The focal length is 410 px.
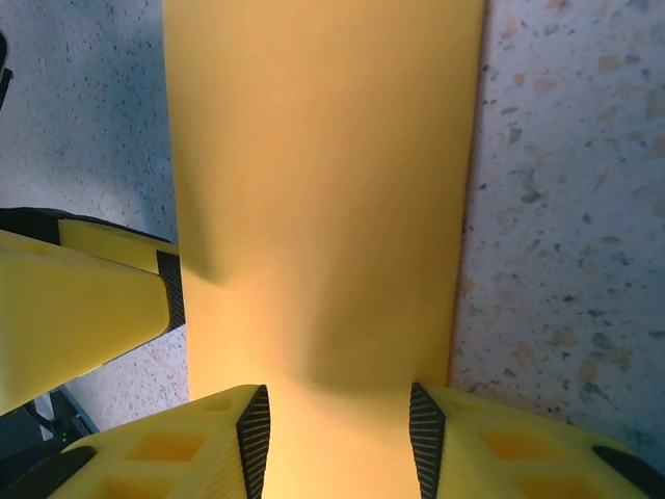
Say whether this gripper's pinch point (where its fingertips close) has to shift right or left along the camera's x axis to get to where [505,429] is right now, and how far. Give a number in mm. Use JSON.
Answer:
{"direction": "right", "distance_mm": 28}

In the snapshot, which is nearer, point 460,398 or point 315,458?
point 460,398

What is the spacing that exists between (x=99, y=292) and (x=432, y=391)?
78 millimetres

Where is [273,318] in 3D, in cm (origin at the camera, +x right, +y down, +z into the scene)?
(-1.7, 1.8, 11.3)

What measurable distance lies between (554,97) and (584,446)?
5.6cm

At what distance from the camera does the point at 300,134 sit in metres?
0.10

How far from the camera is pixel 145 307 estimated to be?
0.10 meters

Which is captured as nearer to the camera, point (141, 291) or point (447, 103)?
point (447, 103)

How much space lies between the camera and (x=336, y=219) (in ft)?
0.32

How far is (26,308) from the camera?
8.3cm

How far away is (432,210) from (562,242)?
25 mm

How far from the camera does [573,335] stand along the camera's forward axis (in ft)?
0.24

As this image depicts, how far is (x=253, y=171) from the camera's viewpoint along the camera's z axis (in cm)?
10.7

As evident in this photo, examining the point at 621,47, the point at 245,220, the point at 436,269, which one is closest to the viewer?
the point at 621,47

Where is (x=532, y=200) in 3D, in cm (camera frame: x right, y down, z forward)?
(3.6, -1.0, 7.4)

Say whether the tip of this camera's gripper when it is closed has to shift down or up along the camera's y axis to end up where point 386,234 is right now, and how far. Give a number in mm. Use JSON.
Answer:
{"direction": "up", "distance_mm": 39}

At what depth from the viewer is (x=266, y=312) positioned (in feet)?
0.38

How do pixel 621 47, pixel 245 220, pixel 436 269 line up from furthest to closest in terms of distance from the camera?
pixel 245 220 → pixel 436 269 → pixel 621 47

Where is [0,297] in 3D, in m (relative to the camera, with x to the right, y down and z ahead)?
(-0.066, 0.009, 0.080)

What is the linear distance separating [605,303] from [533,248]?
0.01 meters

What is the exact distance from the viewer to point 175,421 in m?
0.07

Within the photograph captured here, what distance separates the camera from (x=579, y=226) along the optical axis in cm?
6.9

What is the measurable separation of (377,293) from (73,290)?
6.9cm

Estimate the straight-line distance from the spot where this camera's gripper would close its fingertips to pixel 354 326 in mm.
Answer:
19

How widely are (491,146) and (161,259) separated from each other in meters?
0.11

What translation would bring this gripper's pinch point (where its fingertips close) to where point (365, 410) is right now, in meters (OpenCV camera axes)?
(0.007, 0.006, 0.013)
